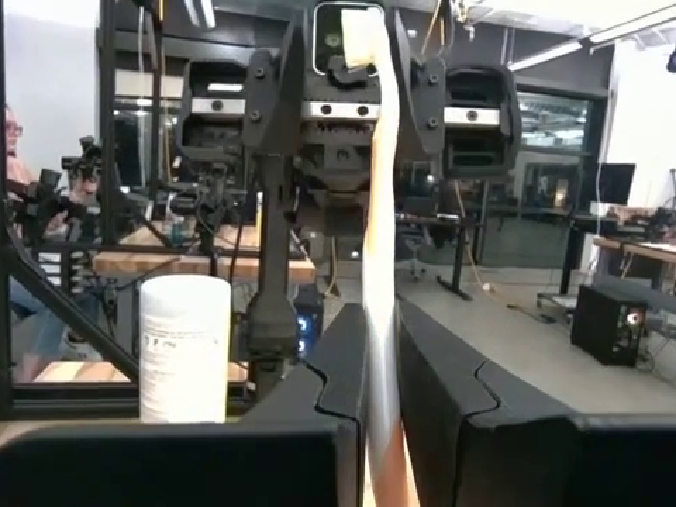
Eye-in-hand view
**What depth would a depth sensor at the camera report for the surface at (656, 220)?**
3.47 meters.

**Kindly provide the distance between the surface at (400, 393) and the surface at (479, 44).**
5.75 meters.

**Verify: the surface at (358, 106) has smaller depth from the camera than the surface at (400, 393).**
No.

